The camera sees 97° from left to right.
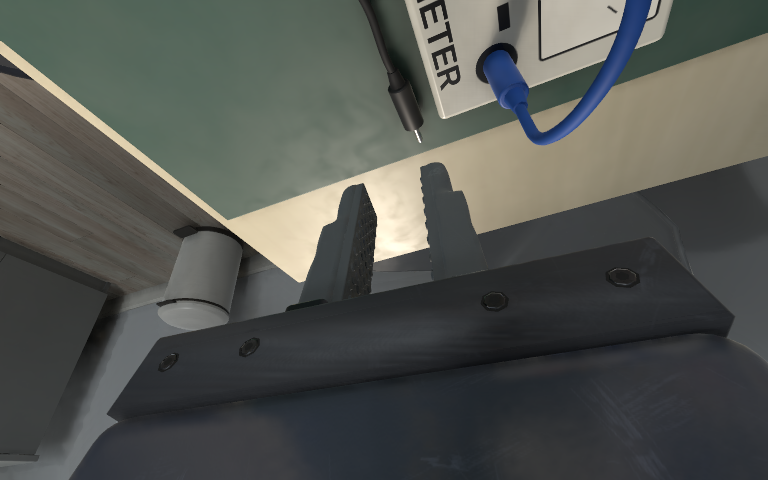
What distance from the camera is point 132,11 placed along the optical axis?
14.7cm

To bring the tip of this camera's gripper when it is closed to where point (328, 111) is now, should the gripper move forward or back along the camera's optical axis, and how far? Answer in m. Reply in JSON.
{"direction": "forward", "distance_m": 0.037}

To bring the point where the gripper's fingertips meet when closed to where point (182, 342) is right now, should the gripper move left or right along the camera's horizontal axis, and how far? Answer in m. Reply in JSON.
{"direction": "left", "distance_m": 0.054}

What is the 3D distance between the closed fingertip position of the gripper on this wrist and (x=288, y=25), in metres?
0.092

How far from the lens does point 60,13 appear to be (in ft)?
0.477

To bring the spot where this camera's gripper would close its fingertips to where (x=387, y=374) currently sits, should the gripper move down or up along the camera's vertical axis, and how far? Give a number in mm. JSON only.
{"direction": "down", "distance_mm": 44}

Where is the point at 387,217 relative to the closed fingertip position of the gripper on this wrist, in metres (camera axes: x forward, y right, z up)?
(0.129, -0.003, -0.002)

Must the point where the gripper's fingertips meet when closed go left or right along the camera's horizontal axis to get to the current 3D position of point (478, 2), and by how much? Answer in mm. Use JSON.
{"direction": "right", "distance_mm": 30}

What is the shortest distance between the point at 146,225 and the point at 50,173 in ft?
1.108

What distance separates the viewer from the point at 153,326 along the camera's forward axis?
65.12 inches

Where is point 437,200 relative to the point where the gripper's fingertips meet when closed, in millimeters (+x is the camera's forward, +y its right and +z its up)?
(-37, 12, -8)

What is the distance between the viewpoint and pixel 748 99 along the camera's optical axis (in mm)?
213

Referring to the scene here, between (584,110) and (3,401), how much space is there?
6.521ft

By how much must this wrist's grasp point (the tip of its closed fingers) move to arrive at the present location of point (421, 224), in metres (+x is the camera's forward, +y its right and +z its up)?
(0.140, 0.026, -0.008)

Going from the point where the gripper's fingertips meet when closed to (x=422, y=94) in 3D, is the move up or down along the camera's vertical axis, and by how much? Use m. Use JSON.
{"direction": "up", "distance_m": 0.059}

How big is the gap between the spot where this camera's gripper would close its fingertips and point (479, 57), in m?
0.068

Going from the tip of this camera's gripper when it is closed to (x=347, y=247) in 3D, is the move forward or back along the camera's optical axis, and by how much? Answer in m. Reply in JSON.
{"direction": "back", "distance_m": 0.041}

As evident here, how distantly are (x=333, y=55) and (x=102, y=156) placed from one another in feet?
4.359

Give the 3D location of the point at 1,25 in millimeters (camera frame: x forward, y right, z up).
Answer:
(147, -167, 94)

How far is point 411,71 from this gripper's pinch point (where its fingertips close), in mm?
70
